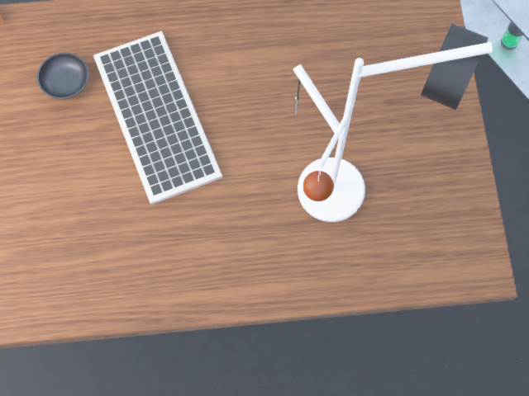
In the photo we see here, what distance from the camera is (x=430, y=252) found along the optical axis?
1444 millimetres

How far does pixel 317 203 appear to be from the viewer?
1456mm

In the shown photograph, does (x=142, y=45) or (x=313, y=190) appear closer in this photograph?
(x=313, y=190)

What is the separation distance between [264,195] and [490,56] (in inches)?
51.71

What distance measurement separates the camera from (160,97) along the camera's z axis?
1519 millimetres

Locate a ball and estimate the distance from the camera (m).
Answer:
[317, 186], 1.168 m

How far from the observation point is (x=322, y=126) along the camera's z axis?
4.976 ft

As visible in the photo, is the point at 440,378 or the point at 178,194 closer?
the point at 178,194

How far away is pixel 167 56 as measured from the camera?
1545mm

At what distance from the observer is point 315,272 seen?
143.2 centimetres

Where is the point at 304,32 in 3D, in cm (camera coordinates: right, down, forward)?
(7.3, -30.1, 157.7)

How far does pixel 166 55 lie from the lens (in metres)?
1.543

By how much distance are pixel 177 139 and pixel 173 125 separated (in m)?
0.026

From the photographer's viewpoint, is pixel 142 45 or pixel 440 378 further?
pixel 440 378

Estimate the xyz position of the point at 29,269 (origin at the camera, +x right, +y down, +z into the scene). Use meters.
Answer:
(-0.389, 0.118, 1.433)

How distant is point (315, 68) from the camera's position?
1554mm

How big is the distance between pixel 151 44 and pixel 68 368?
104.6 centimetres

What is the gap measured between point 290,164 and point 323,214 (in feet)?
0.359
